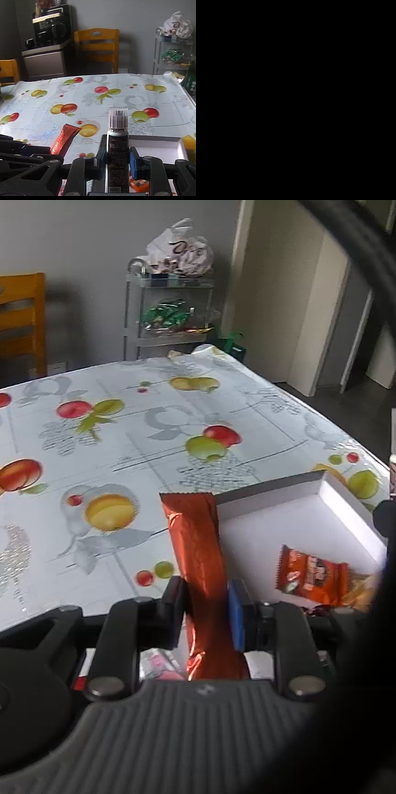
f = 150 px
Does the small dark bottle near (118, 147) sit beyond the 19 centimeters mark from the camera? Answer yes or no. No.
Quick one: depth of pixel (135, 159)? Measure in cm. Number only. 9.5
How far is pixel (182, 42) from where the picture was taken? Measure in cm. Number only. 114.0
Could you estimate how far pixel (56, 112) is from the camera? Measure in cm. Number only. 52.8
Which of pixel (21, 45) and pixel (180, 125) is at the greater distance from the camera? pixel (21, 45)
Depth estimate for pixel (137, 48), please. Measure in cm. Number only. 146.5
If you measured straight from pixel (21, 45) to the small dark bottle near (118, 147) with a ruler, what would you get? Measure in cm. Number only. 182.9
